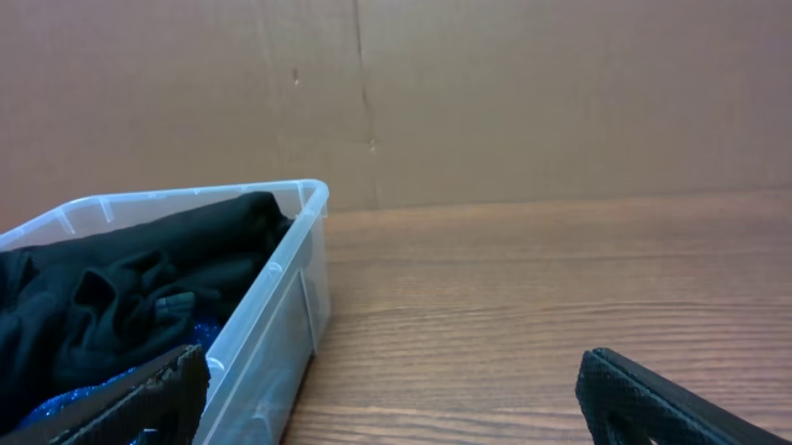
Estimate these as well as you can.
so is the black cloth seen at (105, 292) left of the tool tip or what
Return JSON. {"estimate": true}
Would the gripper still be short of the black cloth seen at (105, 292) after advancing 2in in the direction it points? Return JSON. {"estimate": true}
